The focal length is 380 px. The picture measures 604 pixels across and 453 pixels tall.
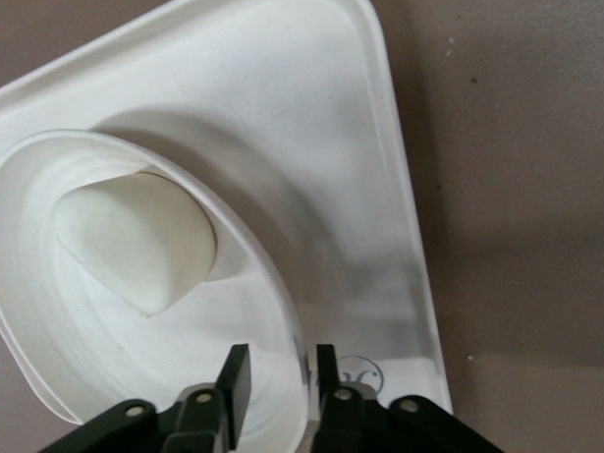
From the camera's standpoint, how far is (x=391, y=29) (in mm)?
120

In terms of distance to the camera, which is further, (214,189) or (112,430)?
(214,189)

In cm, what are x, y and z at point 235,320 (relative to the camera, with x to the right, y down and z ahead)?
(-3.3, 4.7, 18.8)

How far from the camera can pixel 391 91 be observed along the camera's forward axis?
12.8 cm

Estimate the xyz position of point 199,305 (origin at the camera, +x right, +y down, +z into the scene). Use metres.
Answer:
(-0.052, 0.040, 0.194)

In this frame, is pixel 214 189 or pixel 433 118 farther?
pixel 214 189

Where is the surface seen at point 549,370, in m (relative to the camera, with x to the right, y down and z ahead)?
(0.093, 0.055, 0.141)

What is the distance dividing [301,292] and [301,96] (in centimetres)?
8.6

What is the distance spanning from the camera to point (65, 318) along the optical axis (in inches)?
9.23

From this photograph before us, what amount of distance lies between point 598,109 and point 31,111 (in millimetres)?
249

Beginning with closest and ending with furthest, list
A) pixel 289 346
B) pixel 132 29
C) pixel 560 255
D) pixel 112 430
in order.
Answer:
pixel 112 430 < pixel 560 255 < pixel 132 29 < pixel 289 346

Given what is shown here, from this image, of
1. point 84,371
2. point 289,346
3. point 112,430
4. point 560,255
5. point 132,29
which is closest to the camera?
point 112,430

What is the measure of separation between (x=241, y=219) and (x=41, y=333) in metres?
0.162

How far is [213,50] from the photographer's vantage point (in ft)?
0.485

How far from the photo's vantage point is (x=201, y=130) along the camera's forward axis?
0.163 metres

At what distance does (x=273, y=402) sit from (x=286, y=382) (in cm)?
1.6

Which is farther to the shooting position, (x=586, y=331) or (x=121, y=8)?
(x=121, y=8)

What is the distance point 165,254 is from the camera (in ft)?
0.497

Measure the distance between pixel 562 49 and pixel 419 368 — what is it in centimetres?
12.7

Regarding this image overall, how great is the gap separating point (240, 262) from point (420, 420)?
3.94 inches

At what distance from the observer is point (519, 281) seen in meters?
0.134

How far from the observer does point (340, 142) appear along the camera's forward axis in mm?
140

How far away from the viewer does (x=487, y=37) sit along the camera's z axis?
0.363ft
